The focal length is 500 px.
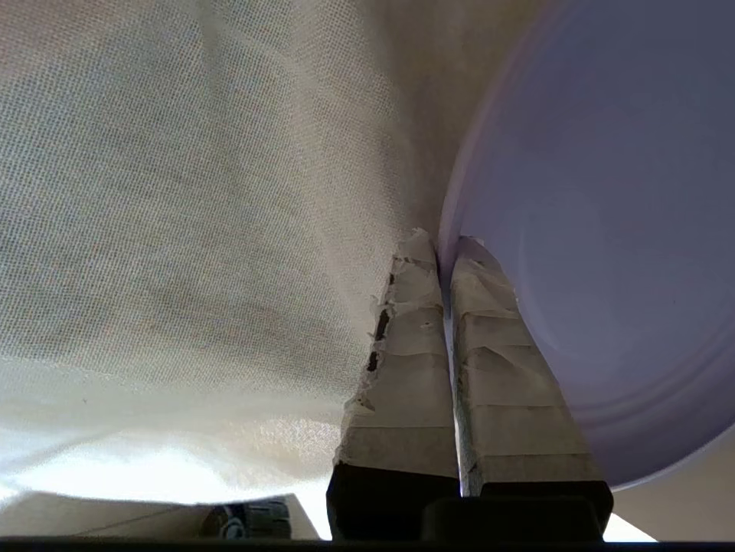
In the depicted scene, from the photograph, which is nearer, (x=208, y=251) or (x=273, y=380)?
(x=208, y=251)

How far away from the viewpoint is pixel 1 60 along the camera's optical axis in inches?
4.28

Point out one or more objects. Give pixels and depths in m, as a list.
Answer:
- lavender plate (675, 230): 0.186 m

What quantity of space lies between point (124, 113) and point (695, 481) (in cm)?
29.4

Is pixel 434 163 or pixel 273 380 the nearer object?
pixel 434 163

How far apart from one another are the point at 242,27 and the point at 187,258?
2.44 inches

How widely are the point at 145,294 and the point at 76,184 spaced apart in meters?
0.033

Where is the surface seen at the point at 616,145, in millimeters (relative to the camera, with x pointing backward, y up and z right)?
(-162, 44, 84)

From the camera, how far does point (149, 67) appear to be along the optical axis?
12.2 centimetres

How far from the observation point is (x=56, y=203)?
12.3 centimetres

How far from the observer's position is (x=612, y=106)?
0.509 feet

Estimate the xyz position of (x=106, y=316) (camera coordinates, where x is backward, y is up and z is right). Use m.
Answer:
(-0.137, -0.011, -0.070)

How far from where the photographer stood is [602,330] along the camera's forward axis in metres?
0.195

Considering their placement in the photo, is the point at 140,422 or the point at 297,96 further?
the point at 140,422

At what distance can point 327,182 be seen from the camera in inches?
5.63

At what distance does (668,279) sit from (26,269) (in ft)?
0.716

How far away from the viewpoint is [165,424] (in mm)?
164

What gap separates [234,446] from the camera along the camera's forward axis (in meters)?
0.181
